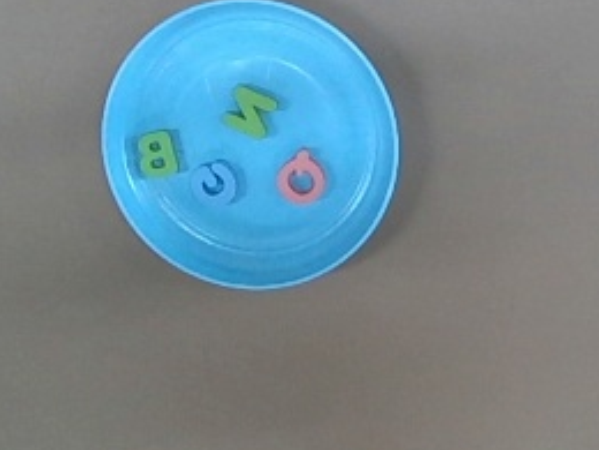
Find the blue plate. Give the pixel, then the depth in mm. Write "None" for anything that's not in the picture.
[183, 225], 642 mm
